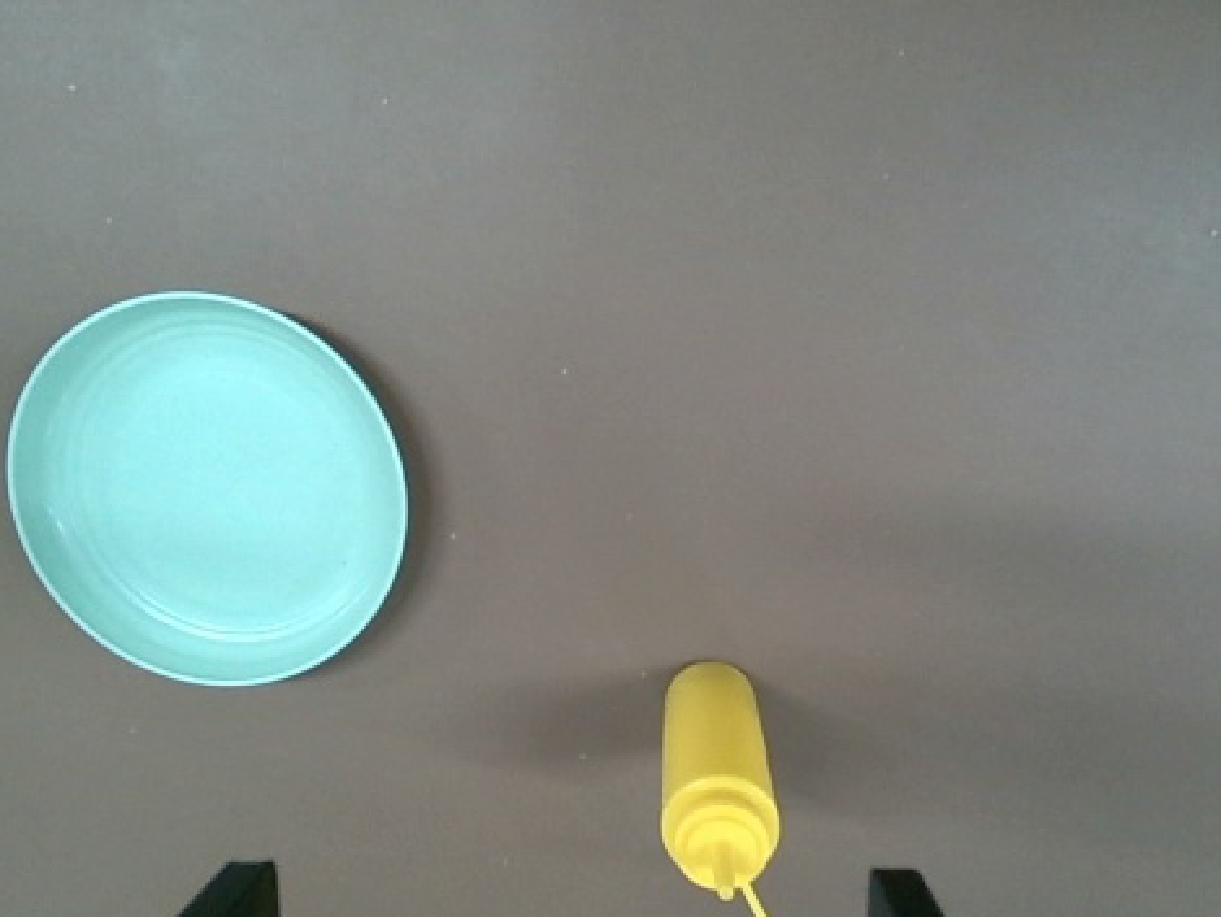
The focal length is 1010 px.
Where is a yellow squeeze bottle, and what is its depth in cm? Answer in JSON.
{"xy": [720, 824], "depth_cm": 39.0}
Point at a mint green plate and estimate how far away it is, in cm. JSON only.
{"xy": [206, 474], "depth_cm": 50.9}
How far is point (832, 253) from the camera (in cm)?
48.1
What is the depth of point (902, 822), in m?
0.552
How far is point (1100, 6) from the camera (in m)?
0.452
